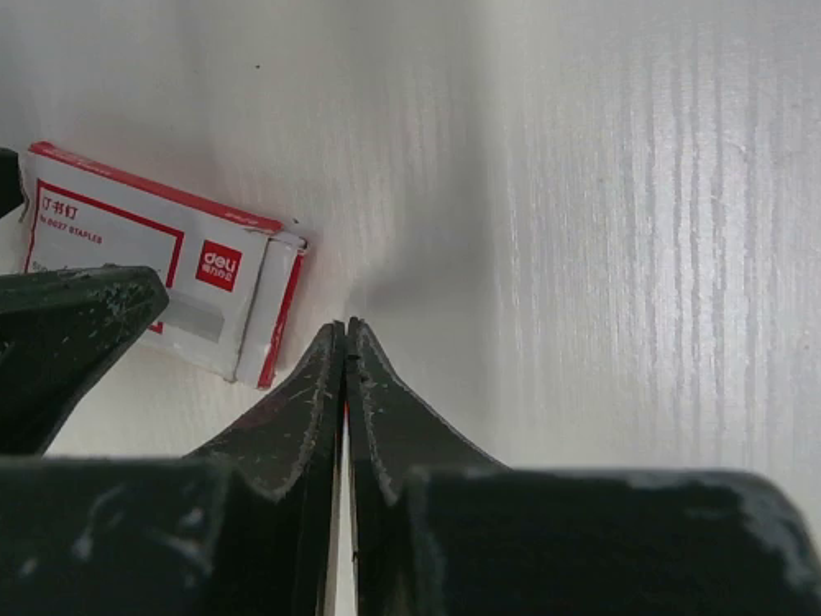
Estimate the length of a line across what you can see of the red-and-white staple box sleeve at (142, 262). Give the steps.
Real size ≈ 7.1 cm
Endpoints: (29, 224), (287, 312)
Size in pixels = √((287 − 29)² + (312 − 224)²) = 273 px
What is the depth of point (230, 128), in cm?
15.3
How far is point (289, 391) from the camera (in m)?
0.100
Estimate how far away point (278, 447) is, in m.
0.079
